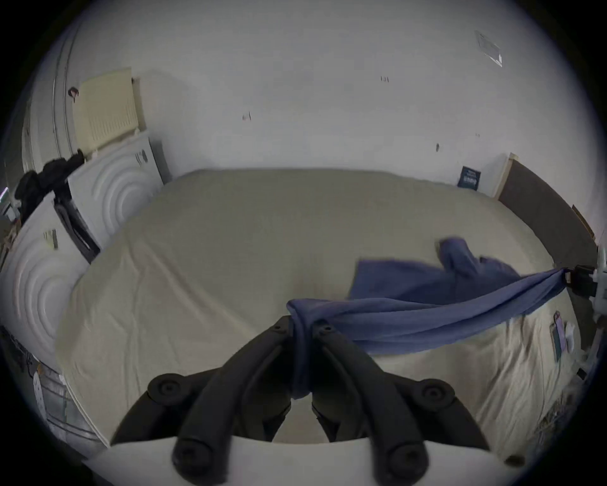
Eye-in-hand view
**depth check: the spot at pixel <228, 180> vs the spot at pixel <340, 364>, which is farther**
the spot at pixel <228, 180>

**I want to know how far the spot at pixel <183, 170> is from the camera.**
89.9 cm

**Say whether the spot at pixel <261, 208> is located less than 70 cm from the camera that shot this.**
yes

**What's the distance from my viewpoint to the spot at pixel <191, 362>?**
20.2 cm

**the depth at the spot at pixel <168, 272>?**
32.8 cm

